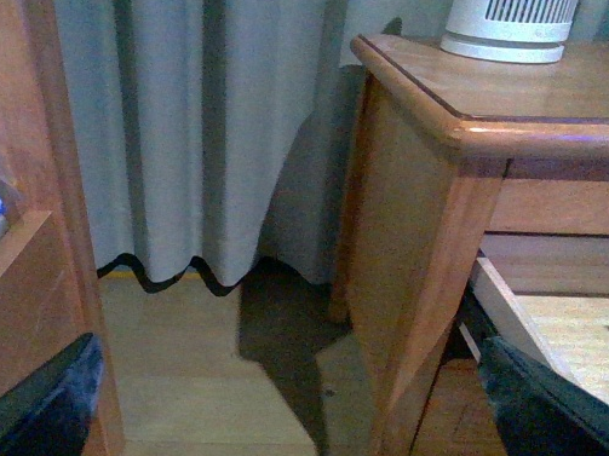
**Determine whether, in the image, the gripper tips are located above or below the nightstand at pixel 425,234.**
The gripper tips appear below the nightstand at pixel 425,234 in the image.

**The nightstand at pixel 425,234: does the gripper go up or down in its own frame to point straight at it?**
Shift down.

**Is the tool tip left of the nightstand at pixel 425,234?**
yes

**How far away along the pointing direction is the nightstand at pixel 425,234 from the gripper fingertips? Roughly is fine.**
Estimated 29 cm.

